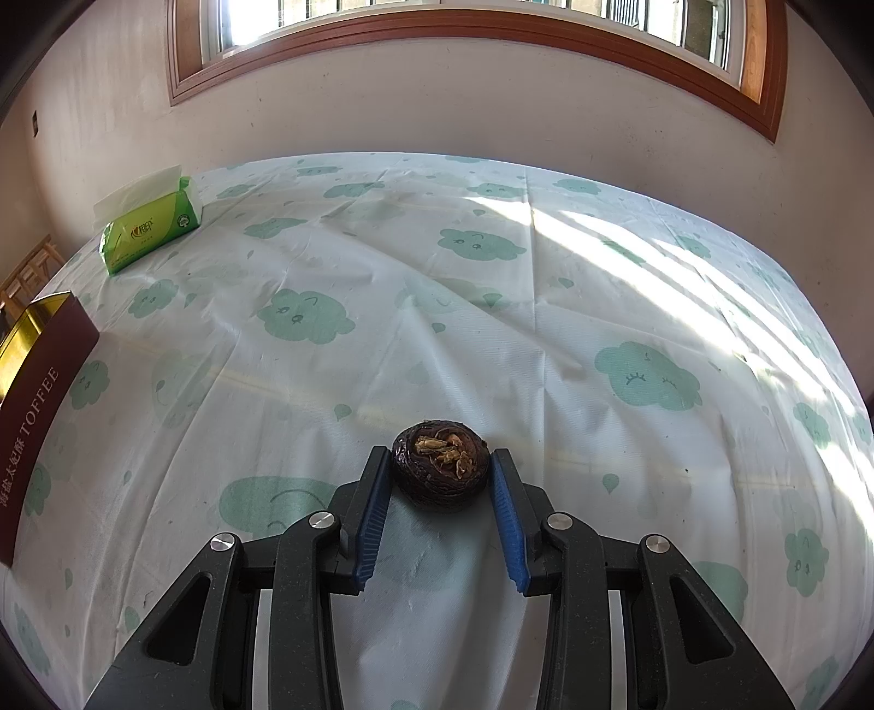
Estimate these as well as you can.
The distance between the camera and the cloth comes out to 16 cm.
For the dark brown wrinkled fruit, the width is 3 cm.
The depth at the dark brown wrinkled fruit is 11 cm.
